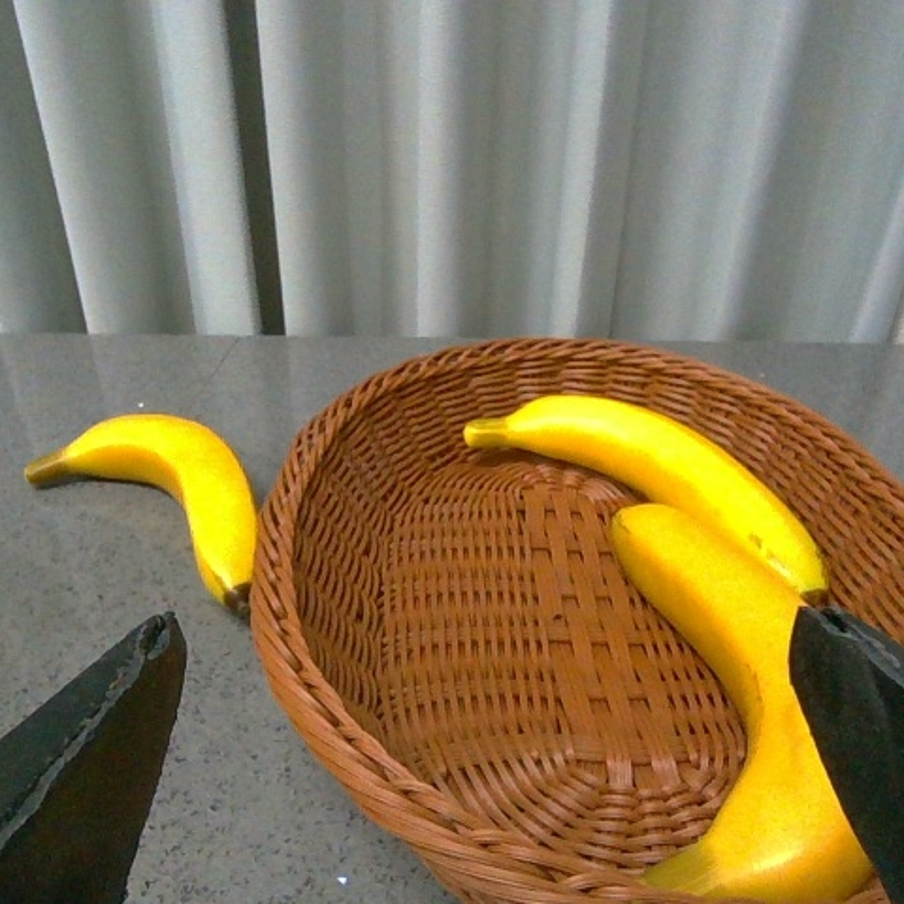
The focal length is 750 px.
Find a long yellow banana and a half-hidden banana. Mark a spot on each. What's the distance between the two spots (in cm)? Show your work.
Long yellow banana: pixel (631, 443), depth ≈ 38.6 cm
Half-hidden banana: pixel (776, 842), depth ≈ 19.3 cm
Difference across the image ≈ 11.0 cm
Depth difference = 38.6 - 19.3 = 19.3 cm
Total distance = √(difference across the image² + depth difference²) = √(11.0² + 19.3²) = 22.2 cm
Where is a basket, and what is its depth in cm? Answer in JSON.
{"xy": [464, 654], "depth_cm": 30.0}
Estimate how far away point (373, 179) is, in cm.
62.2
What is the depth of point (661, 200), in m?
0.62
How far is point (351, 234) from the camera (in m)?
0.64
